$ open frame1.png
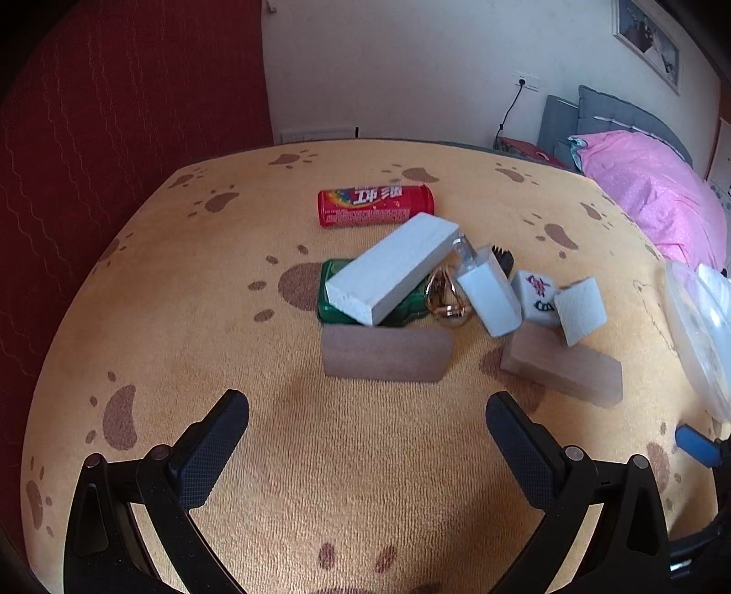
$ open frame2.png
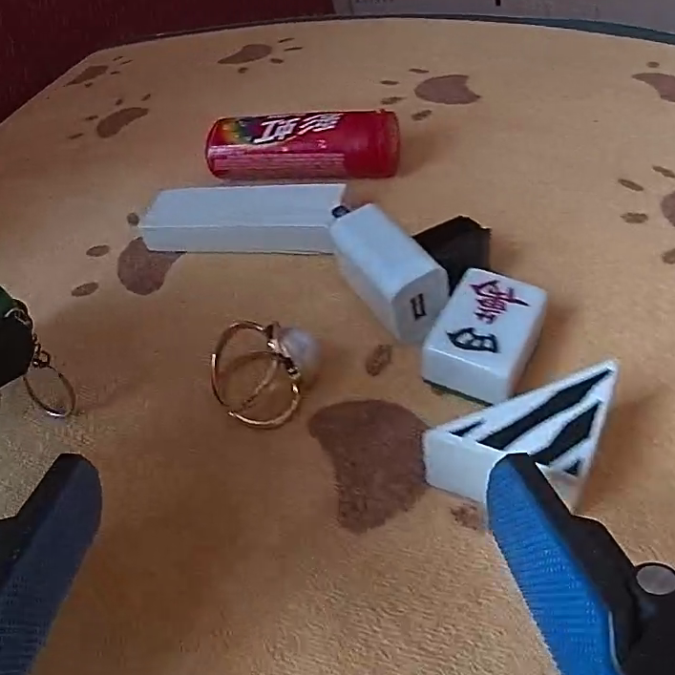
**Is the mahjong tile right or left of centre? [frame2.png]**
right

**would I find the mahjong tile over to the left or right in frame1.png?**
right

